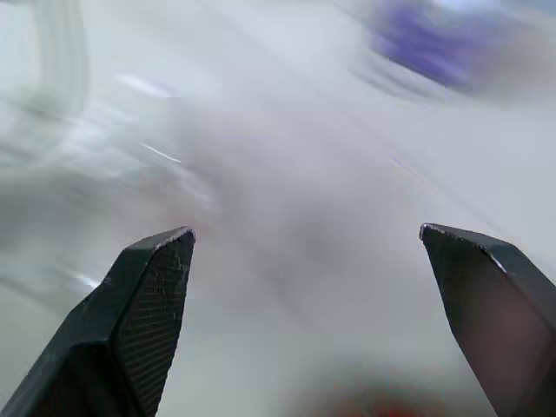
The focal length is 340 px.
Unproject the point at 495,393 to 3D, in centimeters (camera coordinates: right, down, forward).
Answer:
(4.4, 3.7, 6.8)

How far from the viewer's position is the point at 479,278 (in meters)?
0.074

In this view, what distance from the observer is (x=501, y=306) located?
0.066 m

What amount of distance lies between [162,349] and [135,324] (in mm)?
14

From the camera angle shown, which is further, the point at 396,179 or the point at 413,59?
the point at 413,59

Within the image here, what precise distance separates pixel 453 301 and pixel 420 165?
0.868ft

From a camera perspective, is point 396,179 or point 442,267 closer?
point 442,267

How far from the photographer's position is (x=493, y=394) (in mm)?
69

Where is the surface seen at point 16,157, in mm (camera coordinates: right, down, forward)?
(-253, -49, 327)

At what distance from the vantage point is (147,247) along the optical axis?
74mm

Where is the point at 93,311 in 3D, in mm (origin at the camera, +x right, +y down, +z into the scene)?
(-32, 18, 59)

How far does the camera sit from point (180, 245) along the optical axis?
0.295ft

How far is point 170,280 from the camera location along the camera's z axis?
80 millimetres

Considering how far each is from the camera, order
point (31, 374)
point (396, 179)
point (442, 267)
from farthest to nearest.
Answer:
point (396, 179), point (442, 267), point (31, 374)

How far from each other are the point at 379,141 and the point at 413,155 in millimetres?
36

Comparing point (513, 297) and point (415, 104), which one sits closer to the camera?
point (513, 297)

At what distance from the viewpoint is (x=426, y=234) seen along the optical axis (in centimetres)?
10.3

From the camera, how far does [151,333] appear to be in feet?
0.221

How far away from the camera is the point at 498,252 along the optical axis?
71mm

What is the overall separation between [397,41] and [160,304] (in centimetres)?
42.3

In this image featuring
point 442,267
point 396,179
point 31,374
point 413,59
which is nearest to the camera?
point 31,374
